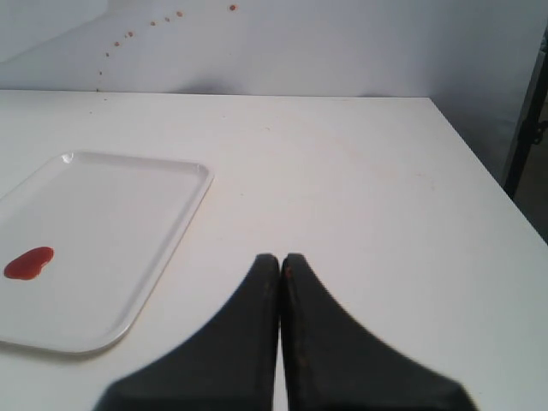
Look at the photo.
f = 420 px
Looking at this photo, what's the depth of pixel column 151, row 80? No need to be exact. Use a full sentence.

Looking through the camera, pixel column 151, row 80 is about 74 cm away.

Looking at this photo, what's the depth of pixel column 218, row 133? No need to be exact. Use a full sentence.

Looking through the camera, pixel column 218, row 133 is about 61 cm away.

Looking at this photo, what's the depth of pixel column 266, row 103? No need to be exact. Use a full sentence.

Looking through the camera, pixel column 266, row 103 is about 72 cm away.

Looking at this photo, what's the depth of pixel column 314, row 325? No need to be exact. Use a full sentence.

Looking through the camera, pixel column 314, row 325 is about 8 cm away.

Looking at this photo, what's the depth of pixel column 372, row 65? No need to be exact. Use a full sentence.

Looking through the camera, pixel column 372, row 65 is about 71 cm away.

